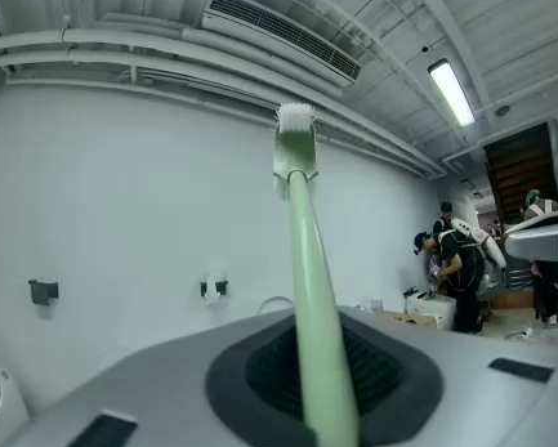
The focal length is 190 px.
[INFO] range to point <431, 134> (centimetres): 226
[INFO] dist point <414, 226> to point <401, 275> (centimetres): 96
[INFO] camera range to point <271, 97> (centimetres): 140
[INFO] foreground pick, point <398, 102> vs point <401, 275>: point <398, 102>
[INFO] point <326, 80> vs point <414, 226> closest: point <326, 80>
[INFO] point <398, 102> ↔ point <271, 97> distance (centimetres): 153
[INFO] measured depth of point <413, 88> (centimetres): 148
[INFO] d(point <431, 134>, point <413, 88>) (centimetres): 121
